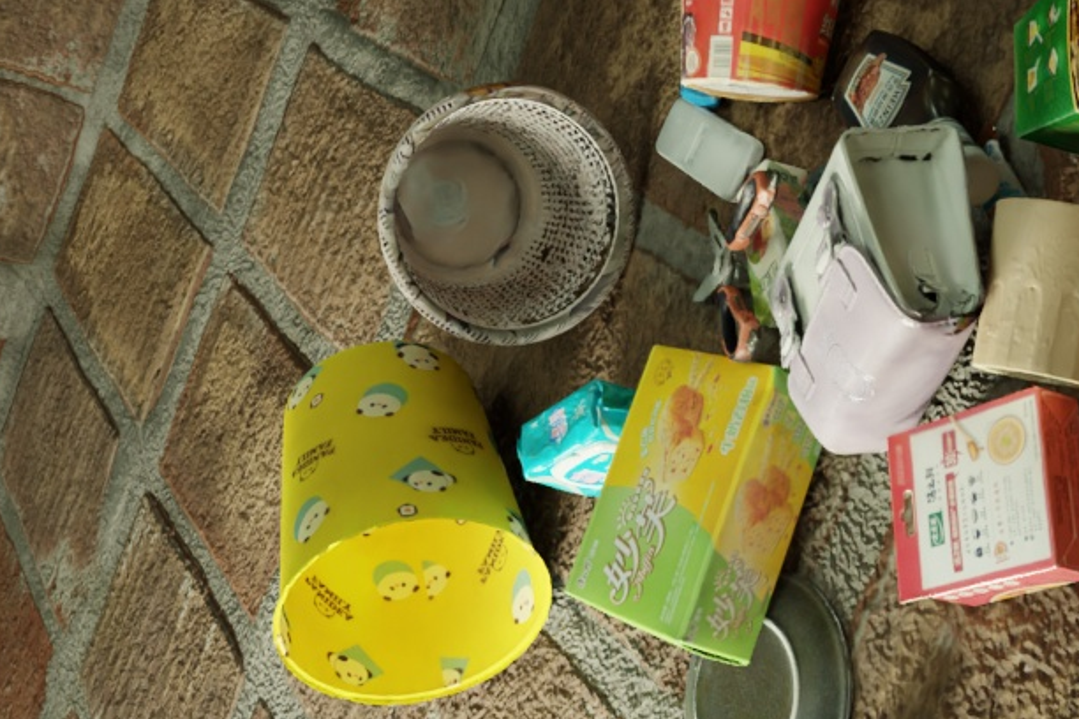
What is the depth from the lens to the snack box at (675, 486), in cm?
119.7
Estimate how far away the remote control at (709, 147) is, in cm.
135.8
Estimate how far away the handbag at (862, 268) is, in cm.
105.0
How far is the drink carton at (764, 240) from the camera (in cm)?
122.7
